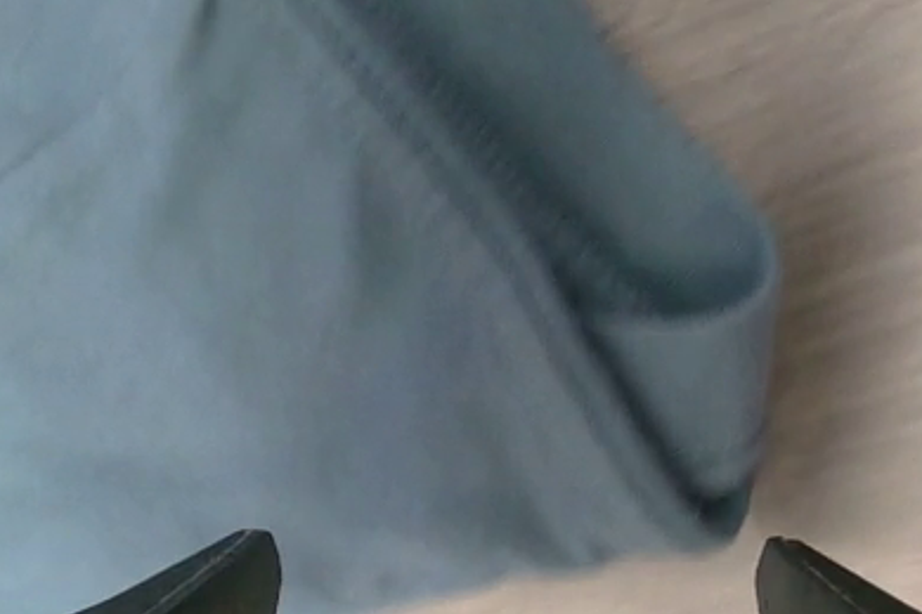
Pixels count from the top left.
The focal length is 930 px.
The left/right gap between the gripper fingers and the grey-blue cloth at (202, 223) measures 5.3cm left.
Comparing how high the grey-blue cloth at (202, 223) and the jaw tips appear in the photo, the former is higher.
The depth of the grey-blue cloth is 15.7cm.
